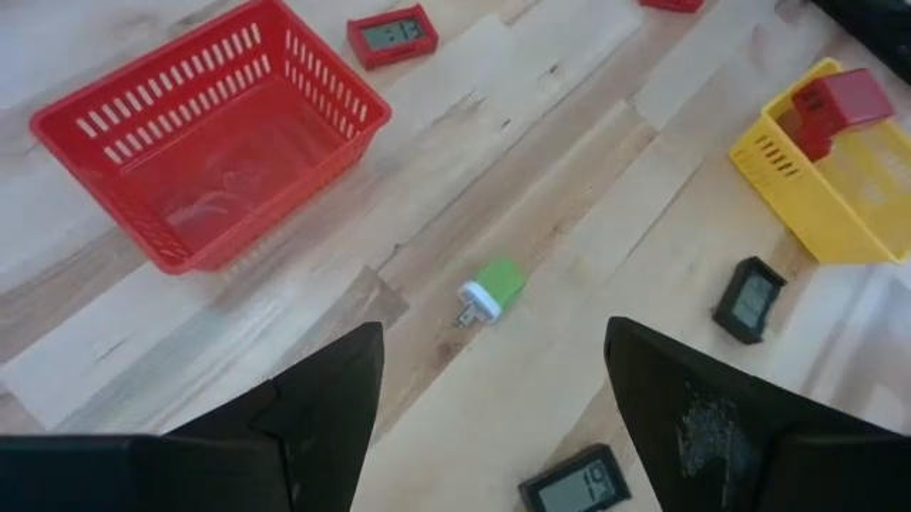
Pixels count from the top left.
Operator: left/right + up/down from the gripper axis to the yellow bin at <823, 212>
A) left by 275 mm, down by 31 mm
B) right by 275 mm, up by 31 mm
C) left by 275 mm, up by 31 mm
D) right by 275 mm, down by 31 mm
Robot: D)
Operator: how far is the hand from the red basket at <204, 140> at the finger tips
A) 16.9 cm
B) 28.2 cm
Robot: B)
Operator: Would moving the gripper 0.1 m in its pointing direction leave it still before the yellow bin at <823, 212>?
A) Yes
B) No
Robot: A)
